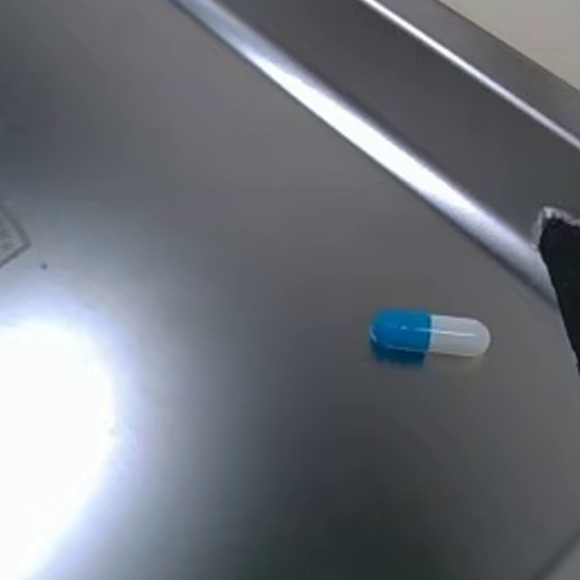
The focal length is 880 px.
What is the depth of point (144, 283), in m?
0.190
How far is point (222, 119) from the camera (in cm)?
21.5
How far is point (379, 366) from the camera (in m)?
0.174
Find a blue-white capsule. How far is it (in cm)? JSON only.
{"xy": [404, 332], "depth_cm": 17.0}
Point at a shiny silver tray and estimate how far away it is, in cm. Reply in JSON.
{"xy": [254, 113], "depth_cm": 21.5}
